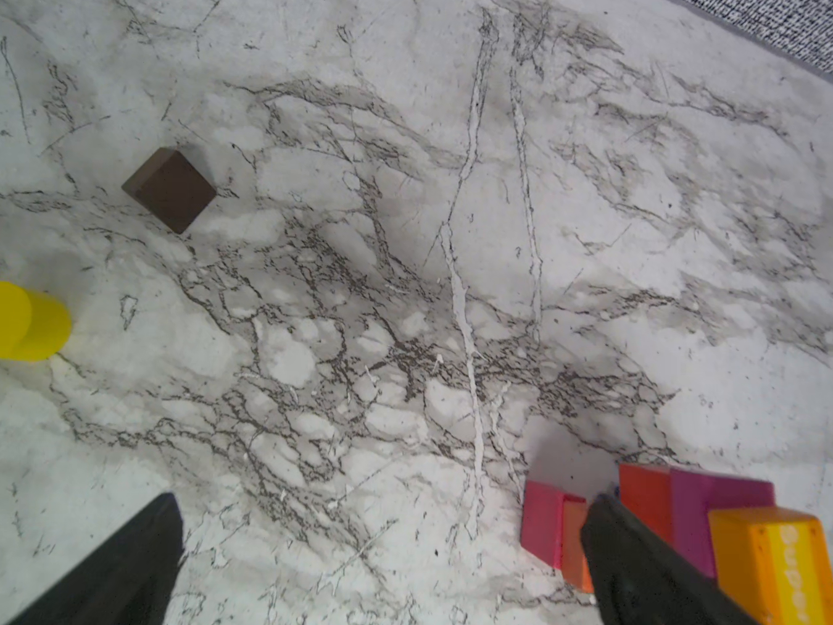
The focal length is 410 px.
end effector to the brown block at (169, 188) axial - 6 in
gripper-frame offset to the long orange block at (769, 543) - right by 5 in, down by 1 in and forward by 1 in
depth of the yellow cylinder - 7 in
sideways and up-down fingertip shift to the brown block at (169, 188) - left by 4 in and up by 1 in
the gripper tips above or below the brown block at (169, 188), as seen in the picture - below
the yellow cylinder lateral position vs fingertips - left by 6 in
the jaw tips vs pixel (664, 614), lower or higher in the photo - higher
